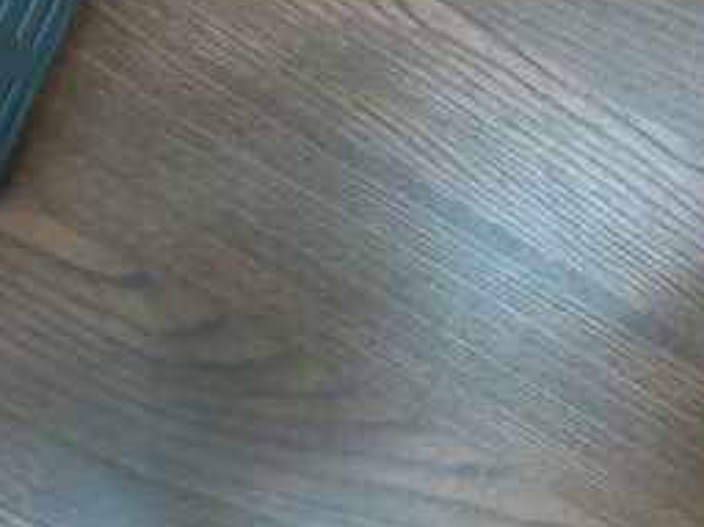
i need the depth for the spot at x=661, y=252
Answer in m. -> About 0.389 m.
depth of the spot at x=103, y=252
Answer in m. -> About 0.393 m.
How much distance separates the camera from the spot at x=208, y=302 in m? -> About 0.394 m.
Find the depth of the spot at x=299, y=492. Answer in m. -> About 0.398 m.
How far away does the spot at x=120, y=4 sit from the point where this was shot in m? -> About 0.388 m.
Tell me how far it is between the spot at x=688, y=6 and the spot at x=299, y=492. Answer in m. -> About 0.272 m.
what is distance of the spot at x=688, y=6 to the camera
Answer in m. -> About 0.384 m.
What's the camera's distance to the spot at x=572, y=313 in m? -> About 0.391 m.
